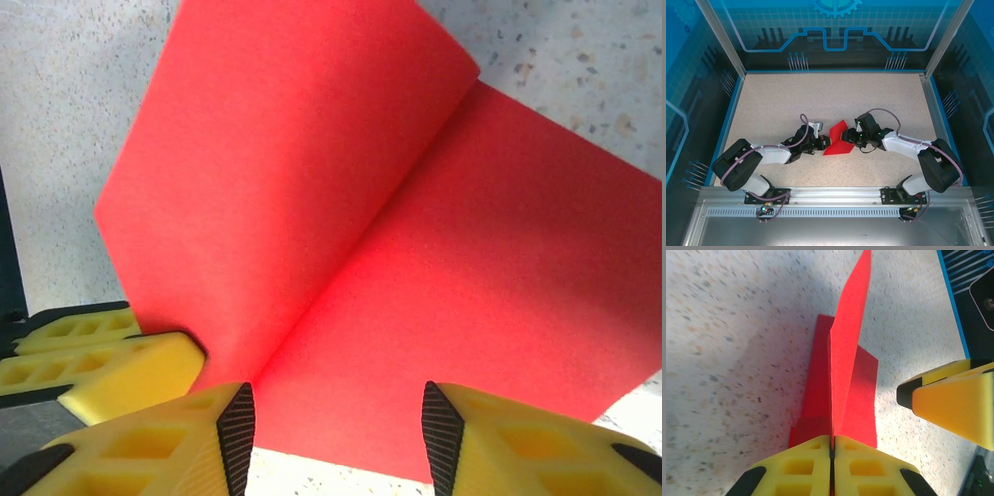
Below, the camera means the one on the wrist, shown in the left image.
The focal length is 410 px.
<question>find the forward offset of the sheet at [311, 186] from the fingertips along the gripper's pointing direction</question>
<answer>Approx. 41 mm.</answer>
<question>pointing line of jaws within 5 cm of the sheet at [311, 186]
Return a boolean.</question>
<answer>True</answer>
